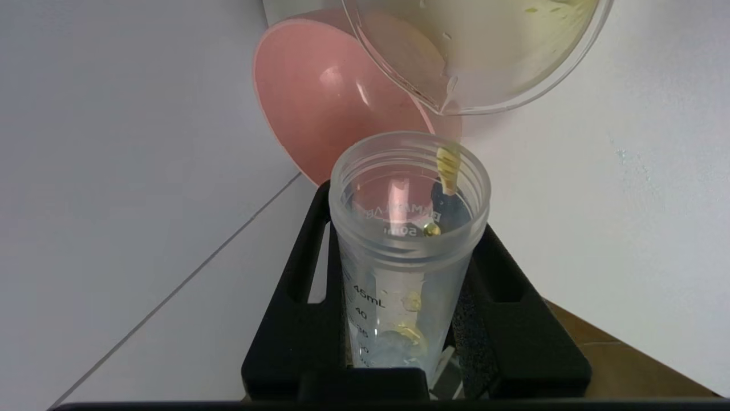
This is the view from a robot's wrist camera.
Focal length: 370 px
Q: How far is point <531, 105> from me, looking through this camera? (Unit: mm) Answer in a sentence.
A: Its depth is about 233 millimetres.
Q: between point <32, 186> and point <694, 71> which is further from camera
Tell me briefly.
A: Looks like point <32, 186>.
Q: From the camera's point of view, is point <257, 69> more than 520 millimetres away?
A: No.
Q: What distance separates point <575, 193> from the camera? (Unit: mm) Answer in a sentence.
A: The depth is 255 millimetres.
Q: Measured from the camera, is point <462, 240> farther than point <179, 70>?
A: No.
